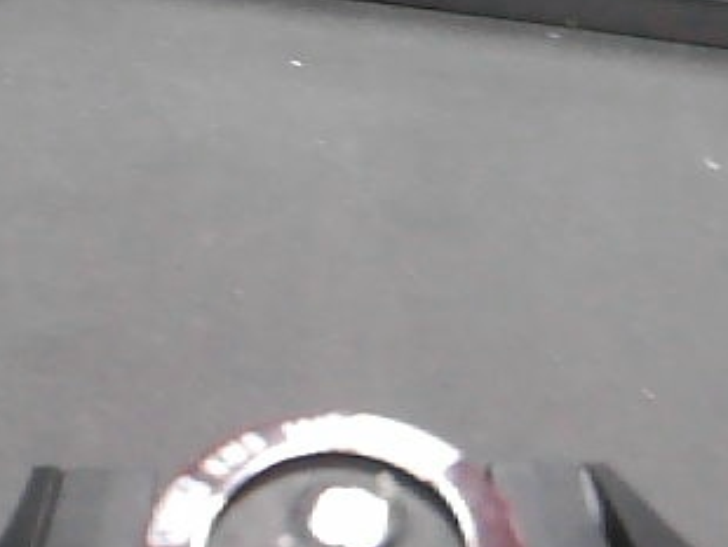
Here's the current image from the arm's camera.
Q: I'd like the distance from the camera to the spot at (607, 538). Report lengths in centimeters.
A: The depth is 10.1 cm.
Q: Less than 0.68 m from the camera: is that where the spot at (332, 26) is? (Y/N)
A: N
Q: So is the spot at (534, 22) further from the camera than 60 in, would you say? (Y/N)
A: N
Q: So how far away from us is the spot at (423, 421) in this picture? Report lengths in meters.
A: The camera is 0.606 m from the spot at (423, 421).
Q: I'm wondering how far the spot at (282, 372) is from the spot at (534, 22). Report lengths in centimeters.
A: It comes to 46.9 cm.
